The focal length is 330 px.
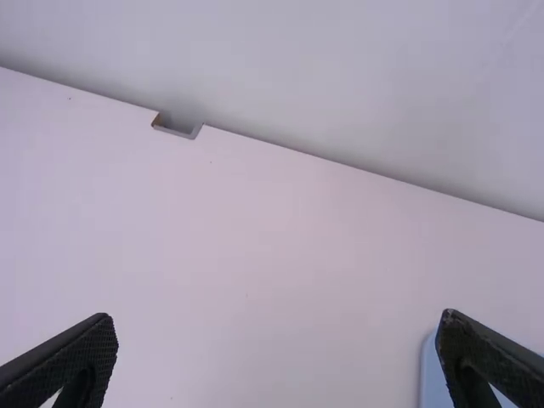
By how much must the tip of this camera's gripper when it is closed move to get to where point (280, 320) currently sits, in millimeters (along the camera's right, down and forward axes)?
(7, 79, 242)

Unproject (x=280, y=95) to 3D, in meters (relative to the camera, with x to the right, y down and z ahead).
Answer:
(0.010, -0.140, 0.416)

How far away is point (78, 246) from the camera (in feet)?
1.163

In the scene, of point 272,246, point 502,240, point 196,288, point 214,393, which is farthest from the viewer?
point 502,240

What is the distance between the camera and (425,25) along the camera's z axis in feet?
0.997

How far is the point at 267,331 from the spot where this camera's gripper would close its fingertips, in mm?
251

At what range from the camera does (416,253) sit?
0.393 meters

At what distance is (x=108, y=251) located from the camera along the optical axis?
35.5cm

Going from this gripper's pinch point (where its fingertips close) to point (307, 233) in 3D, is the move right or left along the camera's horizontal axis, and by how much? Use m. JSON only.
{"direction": "right", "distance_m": 0.039}

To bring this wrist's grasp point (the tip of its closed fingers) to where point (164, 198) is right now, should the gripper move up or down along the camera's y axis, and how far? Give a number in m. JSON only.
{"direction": "up", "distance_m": 0.046}

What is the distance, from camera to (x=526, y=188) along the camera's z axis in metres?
0.424

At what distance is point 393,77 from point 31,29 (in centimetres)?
47.2

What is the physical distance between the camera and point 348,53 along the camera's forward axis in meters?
0.348

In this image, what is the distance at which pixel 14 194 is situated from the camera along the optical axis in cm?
37.8

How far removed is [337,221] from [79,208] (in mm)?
300

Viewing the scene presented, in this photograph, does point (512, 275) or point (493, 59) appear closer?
point (493, 59)

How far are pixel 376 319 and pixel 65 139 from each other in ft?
1.425

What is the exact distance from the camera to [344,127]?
1.406 ft

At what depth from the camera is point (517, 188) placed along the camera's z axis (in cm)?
42.8

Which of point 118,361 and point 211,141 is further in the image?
point 211,141

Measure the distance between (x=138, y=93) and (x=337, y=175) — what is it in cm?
30.8

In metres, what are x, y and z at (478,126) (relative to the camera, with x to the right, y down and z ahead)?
(0.232, -0.092, 0.373)

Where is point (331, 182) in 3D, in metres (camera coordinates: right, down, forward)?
(0.076, -0.033, 0.435)

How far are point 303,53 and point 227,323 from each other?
11.61 inches

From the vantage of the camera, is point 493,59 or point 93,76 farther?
point 93,76

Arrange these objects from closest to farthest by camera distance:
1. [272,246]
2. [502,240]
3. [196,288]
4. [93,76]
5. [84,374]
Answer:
[84,374]
[196,288]
[272,246]
[502,240]
[93,76]

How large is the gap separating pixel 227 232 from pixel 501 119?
1.067 ft
